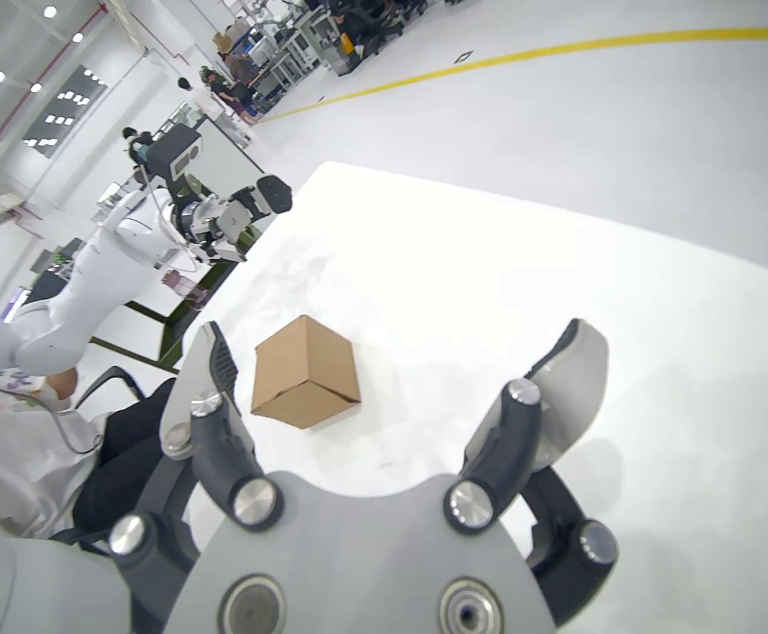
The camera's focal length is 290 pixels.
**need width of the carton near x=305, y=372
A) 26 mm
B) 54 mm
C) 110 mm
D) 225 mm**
C

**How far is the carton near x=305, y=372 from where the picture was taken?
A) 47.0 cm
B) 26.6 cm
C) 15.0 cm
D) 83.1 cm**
B

